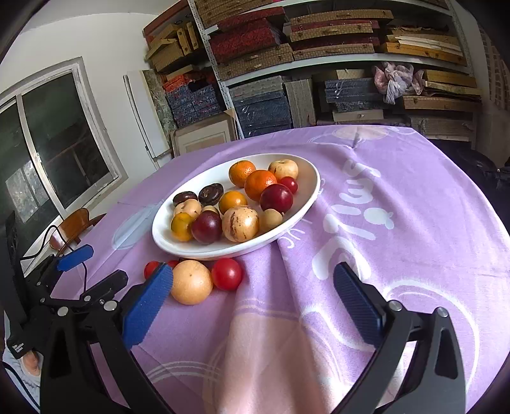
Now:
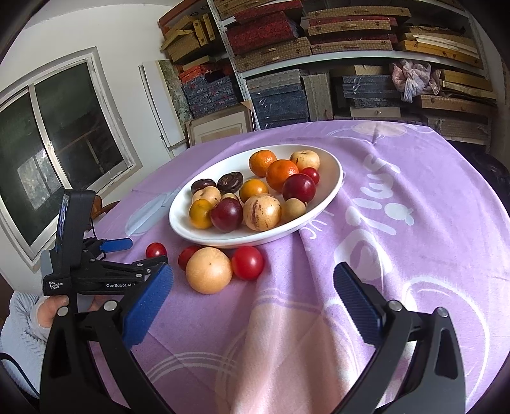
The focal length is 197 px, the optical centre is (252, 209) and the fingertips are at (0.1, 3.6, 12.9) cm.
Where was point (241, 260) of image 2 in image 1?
[221, 272]
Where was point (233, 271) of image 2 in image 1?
[213, 282]
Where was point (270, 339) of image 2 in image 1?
[251, 348]
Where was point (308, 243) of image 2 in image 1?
[286, 252]
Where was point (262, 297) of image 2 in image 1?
[241, 307]
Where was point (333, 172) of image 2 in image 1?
[311, 180]
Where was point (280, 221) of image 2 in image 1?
[257, 232]
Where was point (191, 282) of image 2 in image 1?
[174, 294]
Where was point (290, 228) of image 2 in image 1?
[268, 238]
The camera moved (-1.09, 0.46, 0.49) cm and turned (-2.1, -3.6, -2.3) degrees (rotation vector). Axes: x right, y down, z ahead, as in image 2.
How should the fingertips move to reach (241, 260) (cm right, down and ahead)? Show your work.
Same point in image 1: (221, 272)
Lens distortion: too large to triangulate
Depth by eye ≈ 17.4 cm
Right of the camera = (x - centre x) · depth / focal length = (241 - 252) · 17.4 / 197 = -1.0 cm
Down from the camera = (y - centre y) · depth / focal length = (260 - 209) · 17.4 / 197 = 4.5 cm
From the fingertips = (right, down, depth) - fingertips = (-1.0, 4.5, 17.4) - (0.1, 3.6, 12.9) = (-1.1, 0.9, 4.5) cm
Would closing now pinch that exact spot? no
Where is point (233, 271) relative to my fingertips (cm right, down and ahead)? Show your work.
Same point in image 1: (213, 282)
Lens distortion: small
Corrected for the turn = (213, 282) rotated by (2.1, 3.6, 2.3) degrees = (223, 272)
Parallax in x = 223 - 233 = -10 px
Pixels from centre = 223 - 252 = -29 px
Depth = (focal length · move right - pixels from centre · move ahead) / parallax = (197 · (-1.09) - (-29) · 0.49) / (-10) = (-214.73 - (-14.21)) / (-10) = -200.52 / (-10) = 20.1 cm
Right of the camera ≈ -2.0 cm
Down from the camera ≈ 6.5 cm
From the fingertips = (right, down, depth) - fingertips = (-2.0, 6.5, 20.1) - (0.1, 3.6, 12.9) = (-2.1, 2.9, 7.2) cm
Would closing now pinch that exact spot? no
